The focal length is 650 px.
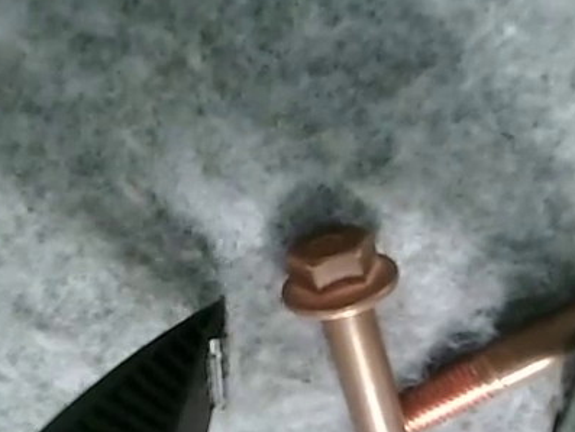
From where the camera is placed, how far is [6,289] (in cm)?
12.4

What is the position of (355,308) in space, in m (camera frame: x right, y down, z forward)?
(0.011, 0.015, 0.109)

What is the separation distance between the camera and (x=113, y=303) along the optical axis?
125 millimetres

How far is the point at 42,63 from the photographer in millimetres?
105

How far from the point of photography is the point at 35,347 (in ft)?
0.427

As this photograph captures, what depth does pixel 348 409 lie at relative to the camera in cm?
12.7

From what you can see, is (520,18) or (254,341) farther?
(254,341)

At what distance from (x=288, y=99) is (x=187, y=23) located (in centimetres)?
2.0

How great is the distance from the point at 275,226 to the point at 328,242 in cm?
1.0

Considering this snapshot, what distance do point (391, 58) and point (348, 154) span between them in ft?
0.056

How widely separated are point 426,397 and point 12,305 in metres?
0.083

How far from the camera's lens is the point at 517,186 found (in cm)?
11.2

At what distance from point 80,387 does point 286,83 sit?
77mm

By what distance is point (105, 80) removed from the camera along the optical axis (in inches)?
4.18

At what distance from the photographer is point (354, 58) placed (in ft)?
0.341

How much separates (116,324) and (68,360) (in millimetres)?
14

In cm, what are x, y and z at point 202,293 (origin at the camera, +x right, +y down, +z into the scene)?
(-1.6, 1.5, 12.3)

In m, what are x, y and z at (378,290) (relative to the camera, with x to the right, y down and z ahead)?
(0.015, 0.012, 0.109)

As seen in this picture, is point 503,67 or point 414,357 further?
point 414,357

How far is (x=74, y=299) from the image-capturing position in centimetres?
12.5

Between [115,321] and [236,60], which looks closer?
[236,60]
